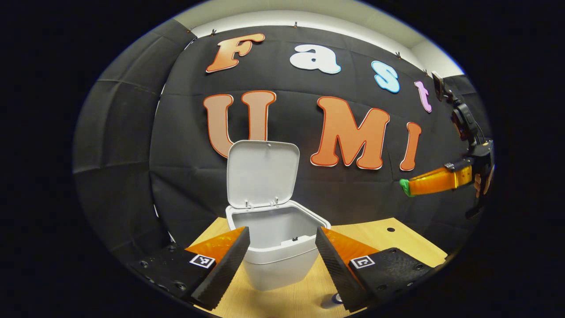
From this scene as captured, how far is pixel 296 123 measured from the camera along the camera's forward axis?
52.5cm

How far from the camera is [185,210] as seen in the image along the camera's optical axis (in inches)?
23.74

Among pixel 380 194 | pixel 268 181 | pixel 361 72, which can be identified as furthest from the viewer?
pixel 380 194

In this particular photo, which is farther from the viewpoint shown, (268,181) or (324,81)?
(324,81)

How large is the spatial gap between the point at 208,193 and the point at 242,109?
47.5 cm

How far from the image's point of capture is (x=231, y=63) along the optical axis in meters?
0.48

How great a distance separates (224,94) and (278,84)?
233 millimetres

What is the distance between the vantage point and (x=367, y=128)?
0.52 meters

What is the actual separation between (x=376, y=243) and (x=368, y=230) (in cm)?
13.8

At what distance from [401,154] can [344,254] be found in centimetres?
76.2

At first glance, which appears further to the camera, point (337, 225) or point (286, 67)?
point (337, 225)

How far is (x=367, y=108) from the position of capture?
1.640 ft

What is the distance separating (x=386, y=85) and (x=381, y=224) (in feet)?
2.96

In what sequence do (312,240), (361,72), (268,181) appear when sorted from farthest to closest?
(361,72)
(268,181)
(312,240)

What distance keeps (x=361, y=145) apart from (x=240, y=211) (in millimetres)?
546

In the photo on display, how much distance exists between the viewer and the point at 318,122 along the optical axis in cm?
52.3

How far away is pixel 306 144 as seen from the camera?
54.3cm

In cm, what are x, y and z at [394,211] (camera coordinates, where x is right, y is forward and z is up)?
(74.3, 64.9, -36.5)

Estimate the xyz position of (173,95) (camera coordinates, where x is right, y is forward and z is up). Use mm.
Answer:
(-522, 457, 370)

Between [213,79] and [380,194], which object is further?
[380,194]

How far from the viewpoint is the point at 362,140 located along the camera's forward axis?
20.82 inches

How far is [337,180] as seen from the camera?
1.930 ft

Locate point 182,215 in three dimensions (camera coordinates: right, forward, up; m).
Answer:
(-0.548, 0.597, -0.336)
